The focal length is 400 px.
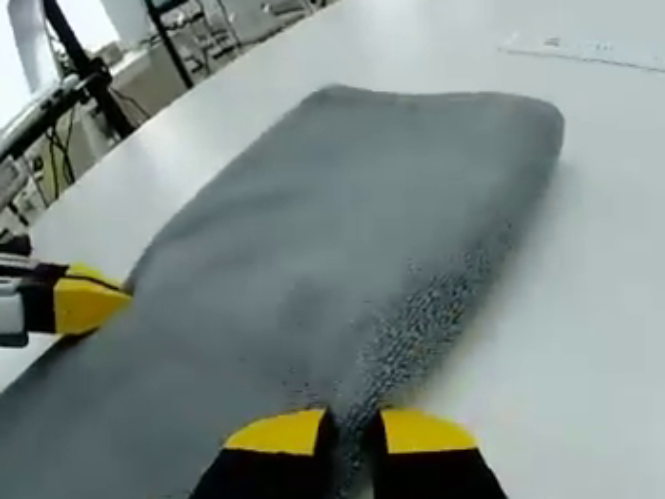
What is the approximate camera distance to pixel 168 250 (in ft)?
0.67

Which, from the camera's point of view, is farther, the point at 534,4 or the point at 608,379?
the point at 534,4

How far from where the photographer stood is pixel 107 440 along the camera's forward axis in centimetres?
13.3

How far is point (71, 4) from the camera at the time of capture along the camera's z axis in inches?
115.94

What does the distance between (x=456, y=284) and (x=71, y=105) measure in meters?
0.67

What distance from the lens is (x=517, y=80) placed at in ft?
0.81

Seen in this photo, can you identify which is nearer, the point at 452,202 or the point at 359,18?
the point at 452,202

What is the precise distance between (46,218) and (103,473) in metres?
0.45

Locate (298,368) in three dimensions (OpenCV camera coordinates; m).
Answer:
(-0.011, 0.039, 0.129)

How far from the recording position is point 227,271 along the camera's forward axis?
0.17m

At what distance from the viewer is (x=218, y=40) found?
2676 mm

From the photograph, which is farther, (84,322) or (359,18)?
(359,18)

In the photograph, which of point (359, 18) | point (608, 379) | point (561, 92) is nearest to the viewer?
point (608, 379)

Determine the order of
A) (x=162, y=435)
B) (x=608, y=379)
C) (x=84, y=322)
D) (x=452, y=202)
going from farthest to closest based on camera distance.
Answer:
(x=84, y=322)
(x=452, y=202)
(x=162, y=435)
(x=608, y=379)

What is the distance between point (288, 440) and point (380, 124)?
0.17 meters

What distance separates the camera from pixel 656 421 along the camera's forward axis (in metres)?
0.09

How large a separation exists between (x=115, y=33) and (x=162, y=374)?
4.60 meters

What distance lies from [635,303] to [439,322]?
0.08 meters

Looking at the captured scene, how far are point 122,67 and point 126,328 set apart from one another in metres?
2.07

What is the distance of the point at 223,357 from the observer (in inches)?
5.69

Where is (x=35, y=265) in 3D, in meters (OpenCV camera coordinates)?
(-0.186, 0.013, 0.203)

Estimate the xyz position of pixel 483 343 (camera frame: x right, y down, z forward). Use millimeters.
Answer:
(53, 34, 133)

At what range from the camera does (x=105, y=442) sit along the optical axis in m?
0.13
